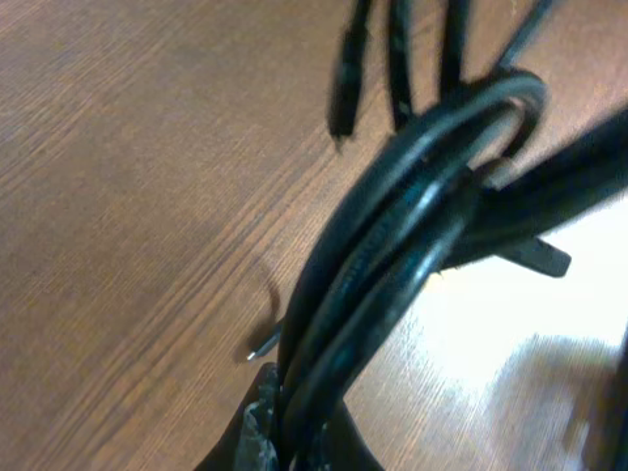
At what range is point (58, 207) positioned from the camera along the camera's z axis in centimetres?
30.4

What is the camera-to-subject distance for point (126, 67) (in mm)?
351

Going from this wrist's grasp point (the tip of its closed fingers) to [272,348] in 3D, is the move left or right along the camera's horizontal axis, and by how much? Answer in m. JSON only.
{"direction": "left", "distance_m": 0.026}

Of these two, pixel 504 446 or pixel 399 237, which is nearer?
pixel 399 237

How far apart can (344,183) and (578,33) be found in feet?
1.190

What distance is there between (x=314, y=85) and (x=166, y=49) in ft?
0.437

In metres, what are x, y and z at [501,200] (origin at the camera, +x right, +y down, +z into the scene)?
(0.030, -0.006, 0.069)

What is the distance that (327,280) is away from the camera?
7.5 cm

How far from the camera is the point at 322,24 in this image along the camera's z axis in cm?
41.3

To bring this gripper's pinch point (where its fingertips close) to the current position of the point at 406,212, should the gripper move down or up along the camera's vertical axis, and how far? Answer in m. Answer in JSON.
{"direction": "up", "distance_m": 0.038}

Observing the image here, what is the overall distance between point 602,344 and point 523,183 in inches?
15.51

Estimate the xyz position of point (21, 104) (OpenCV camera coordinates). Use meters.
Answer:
(-0.227, -0.102, 0.321)

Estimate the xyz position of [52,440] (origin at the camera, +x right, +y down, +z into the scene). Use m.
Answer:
(-0.165, 0.129, 0.260)

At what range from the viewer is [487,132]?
78 millimetres

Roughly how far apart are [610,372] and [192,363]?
35.0cm

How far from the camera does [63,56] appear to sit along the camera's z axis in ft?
1.117

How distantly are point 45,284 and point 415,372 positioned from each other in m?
0.277

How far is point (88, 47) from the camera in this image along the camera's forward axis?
348mm

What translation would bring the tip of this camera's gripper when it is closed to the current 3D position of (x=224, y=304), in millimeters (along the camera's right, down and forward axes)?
(-62, 17, 216)

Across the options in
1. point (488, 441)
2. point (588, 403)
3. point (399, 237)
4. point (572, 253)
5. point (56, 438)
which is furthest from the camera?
point (572, 253)

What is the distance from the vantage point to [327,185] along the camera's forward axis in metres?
0.360

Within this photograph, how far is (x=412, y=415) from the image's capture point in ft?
1.045

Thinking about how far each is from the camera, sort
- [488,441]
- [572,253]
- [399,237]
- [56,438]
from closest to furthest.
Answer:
1. [399,237]
2. [56,438]
3. [488,441]
4. [572,253]

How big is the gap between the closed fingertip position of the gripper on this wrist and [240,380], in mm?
219

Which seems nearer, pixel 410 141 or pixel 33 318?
pixel 410 141

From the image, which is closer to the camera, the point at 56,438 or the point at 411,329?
the point at 56,438

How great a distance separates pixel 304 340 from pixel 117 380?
254 millimetres
